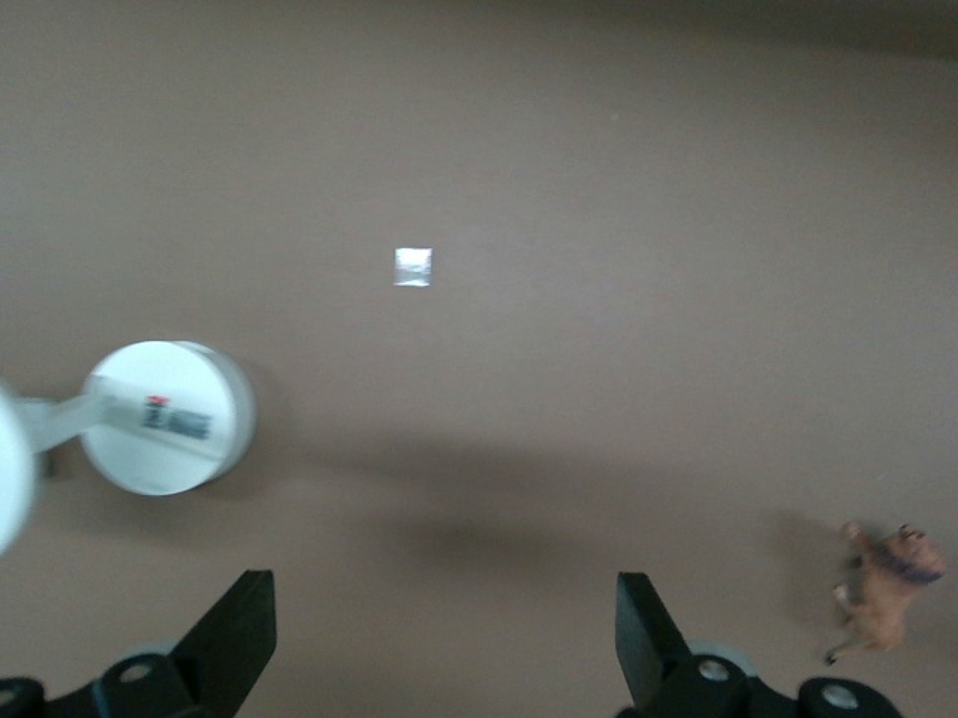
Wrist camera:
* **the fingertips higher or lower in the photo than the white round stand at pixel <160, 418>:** Lower.
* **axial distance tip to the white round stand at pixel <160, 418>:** 27.8 centimetres.
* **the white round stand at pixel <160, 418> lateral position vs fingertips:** Left by 23.8 centimetres.
